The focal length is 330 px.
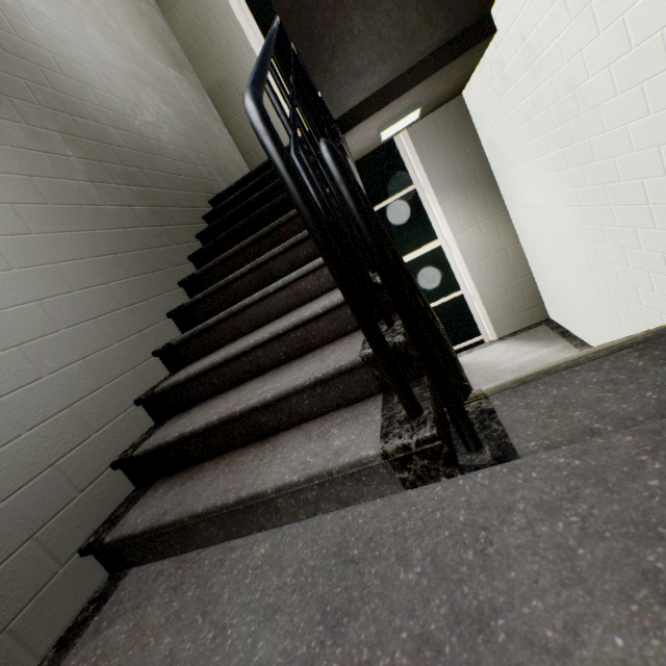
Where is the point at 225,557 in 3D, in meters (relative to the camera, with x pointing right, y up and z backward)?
(-0.36, -0.76, -1.12)

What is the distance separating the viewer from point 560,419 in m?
0.93

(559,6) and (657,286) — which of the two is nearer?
(559,6)

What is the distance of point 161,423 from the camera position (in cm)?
180

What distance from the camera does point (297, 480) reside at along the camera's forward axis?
1.01 meters

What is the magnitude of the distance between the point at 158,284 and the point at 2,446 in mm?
1333

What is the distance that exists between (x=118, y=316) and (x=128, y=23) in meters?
3.74

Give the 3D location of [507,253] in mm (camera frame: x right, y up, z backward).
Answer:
(2527, 1154, -4828)

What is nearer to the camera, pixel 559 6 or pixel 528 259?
pixel 559 6

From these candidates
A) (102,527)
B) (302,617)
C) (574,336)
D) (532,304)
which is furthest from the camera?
(532,304)

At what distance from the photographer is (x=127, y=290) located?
208cm

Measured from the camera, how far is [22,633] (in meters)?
1.11

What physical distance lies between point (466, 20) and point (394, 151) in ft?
6.98

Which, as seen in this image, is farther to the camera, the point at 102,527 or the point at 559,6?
the point at 559,6

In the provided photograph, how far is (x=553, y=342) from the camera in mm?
4395

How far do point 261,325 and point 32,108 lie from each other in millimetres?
1945

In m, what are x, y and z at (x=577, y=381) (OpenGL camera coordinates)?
(0.76, -0.15, -1.03)

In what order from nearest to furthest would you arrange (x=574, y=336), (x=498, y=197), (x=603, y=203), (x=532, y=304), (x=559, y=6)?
(x=559, y=6) → (x=603, y=203) → (x=574, y=336) → (x=498, y=197) → (x=532, y=304)

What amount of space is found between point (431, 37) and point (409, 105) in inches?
34.1

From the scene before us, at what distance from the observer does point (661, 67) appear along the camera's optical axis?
1575mm

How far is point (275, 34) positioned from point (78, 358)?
1.96 metres

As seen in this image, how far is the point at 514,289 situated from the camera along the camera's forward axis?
4.98 m

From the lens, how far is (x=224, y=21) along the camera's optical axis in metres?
4.47
